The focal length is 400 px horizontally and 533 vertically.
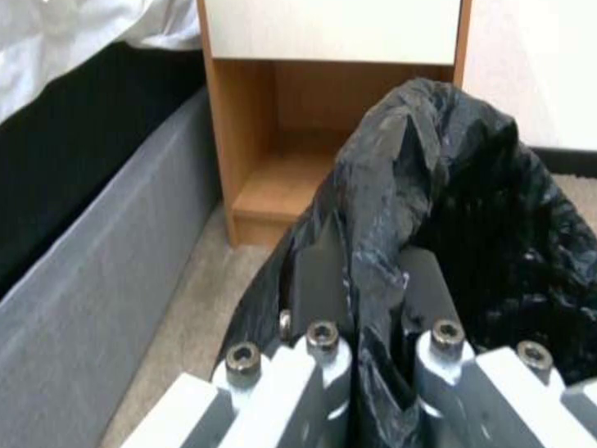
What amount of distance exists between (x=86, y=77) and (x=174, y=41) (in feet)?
0.581

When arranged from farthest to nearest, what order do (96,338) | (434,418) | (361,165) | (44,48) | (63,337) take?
(96,338) > (63,337) > (44,48) > (361,165) > (434,418)

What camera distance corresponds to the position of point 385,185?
4.90 inches

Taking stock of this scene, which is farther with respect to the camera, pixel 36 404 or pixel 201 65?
pixel 201 65

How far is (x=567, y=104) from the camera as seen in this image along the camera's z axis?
0.838 metres

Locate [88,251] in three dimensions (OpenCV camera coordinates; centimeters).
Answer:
(-25.5, 2.5, 49.9)

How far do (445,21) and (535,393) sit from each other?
21.50 inches

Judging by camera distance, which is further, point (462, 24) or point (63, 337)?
point (462, 24)

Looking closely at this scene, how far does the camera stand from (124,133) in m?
0.605

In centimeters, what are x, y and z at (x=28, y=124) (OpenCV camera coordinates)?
(-28.6, -7.9, 44.0)

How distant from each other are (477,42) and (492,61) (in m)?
0.046

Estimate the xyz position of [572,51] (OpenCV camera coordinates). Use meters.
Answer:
(0.568, -0.269, 0.796)

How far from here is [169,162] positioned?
2.242 ft

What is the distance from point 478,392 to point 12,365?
45.6 centimetres

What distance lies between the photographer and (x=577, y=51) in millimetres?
793

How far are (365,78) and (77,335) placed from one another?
0.703 metres

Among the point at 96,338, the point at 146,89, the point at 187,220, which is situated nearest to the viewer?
the point at 96,338

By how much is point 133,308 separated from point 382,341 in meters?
0.563

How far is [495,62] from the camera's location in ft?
2.774

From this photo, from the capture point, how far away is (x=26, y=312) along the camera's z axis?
42.2cm

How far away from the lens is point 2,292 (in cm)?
42.3

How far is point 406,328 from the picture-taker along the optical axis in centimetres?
9.5

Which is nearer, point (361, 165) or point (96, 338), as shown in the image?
point (361, 165)
